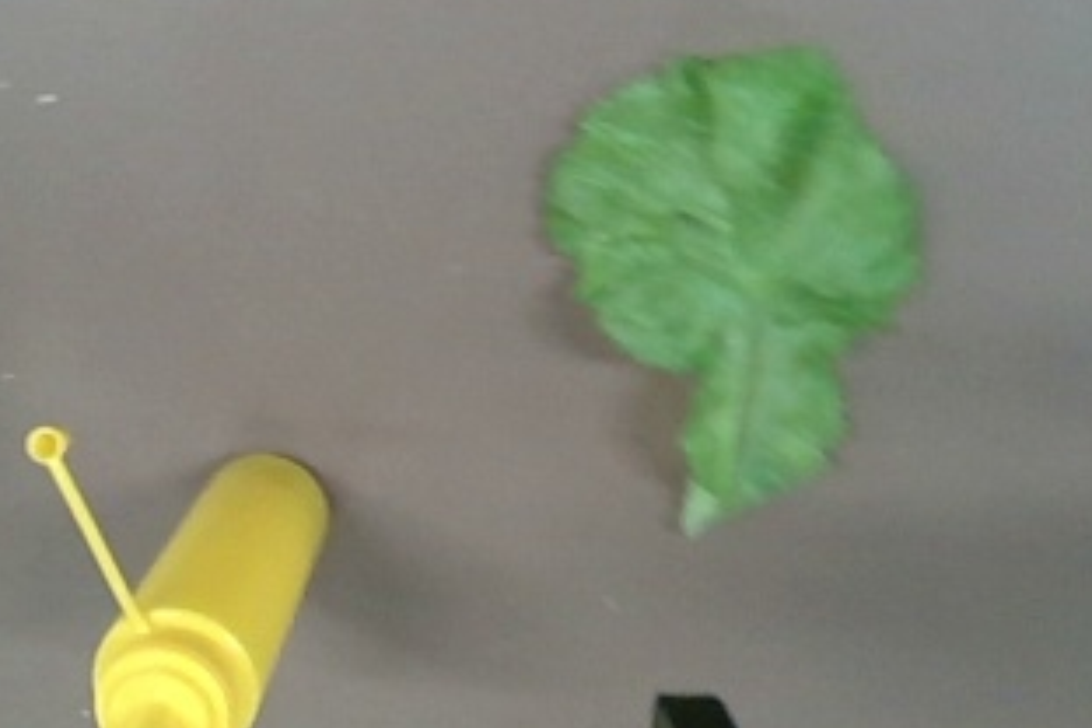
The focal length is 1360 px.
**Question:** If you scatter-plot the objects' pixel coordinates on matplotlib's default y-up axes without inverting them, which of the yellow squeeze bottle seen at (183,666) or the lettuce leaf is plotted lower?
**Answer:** The lettuce leaf.

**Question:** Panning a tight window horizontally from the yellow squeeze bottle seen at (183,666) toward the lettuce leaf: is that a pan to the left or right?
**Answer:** Right.

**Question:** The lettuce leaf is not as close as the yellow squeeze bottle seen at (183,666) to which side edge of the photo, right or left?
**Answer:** Left.

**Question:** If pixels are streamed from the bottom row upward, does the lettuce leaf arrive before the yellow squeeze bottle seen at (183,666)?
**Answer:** No.

